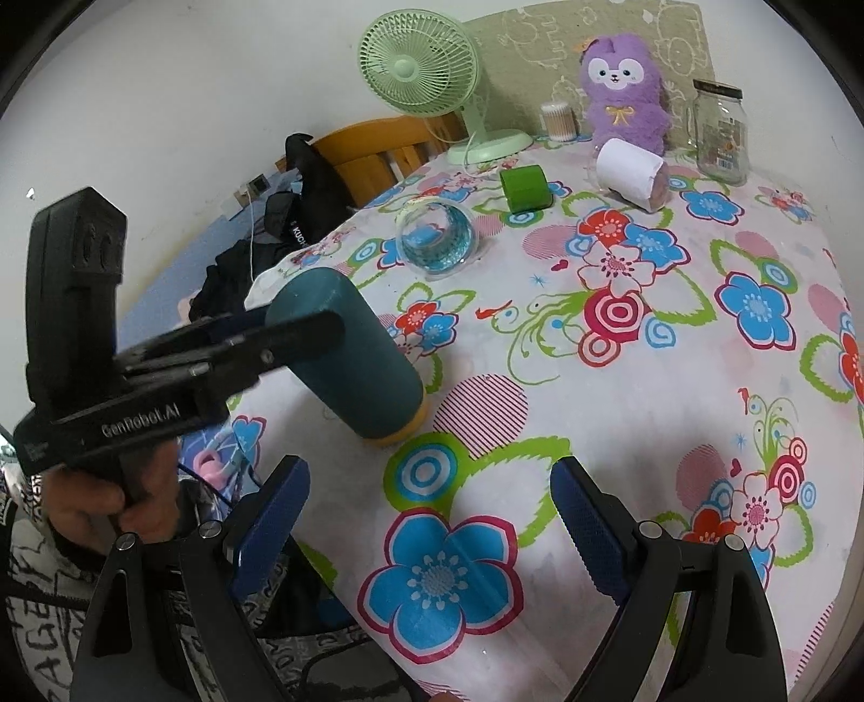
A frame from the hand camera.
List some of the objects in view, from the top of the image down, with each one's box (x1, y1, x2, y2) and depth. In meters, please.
1. cotton swab container: [541, 101, 578, 142], 0.432 m
2. wooden chair: [314, 113, 465, 207], 0.841 m
3. black bag: [264, 133, 354, 250], 0.960 m
4. white paper roll: [596, 139, 669, 212], 0.235 m
5. green cylinder: [500, 165, 554, 214], 0.307 m

